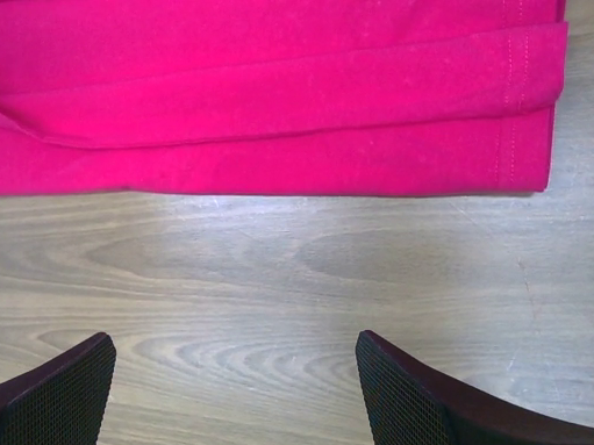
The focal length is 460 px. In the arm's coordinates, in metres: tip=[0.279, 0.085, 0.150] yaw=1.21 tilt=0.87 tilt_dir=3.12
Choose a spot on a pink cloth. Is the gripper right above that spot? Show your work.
Pink cloth: pixel (359, 98)
Going straight down, the gripper lands at: (323, 298)
Error right in the image ≈ 0.022 m
Error up in the image ≈ 0.111 m
Image right, in the arm's axes = (cos(yaw), sin(yaw)) = (cos(1.21), sin(1.21)) = (0.353, 0.936)
Image up, in the arm's axes = (-sin(yaw), cos(yaw)) = (-0.936, 0.353)
Move = error right × image right + error up × image up = 0.022 × (0.353, 0.936) + 0.111 × (-0.936, 0.353) = (-0.096, 0.060) m
Target = tip + move = (0.279, 0.085) + (-0.096, 0.060) = (0.183, 0.145) m
Distance to move = √((-0.096)² + 0.060²) = 0.113 m
Lined up (within 0.02 m)? 0.113 ≥ 0.02, so no
